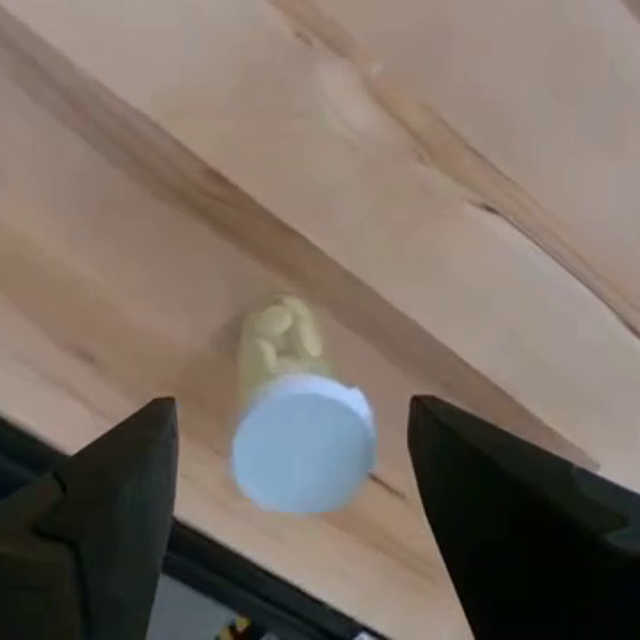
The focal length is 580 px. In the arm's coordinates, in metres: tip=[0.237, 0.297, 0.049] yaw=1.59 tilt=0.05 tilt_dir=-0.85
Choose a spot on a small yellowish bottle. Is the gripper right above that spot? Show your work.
Small yellowish bottle: pixel (294, 413)
Spot straight below the gripper: (302, 419)
Offset right in the image ≈ -0.002 m
Offset up in the image ≈ 0.006 m
Image right, in the arm's axes = (cos(yaw), sin(yaw)) = (cos(1.59), sin(1.59)) = (-0.019, 1.000)
Image up, in the arm's axes = (-sin(yaw), cos(yaw)) = (-1.000, -0.019)
Move = offset right * image right + offset up * image up = -0.002 * (-0.019, 1.000) + 0.006 * (-1.000, -0.019) = (-0.006, -0.002) m
Target = tip + move = (0.237, 0.297) + (-0.006, -0.002) = (0.231, 0.295) m
Distance to move = sqrt((-0.006)^2 + (-0.002)^2) = 0.006 m
Lined up (within 0.02 m)? 0.006 < 0.02, so yes
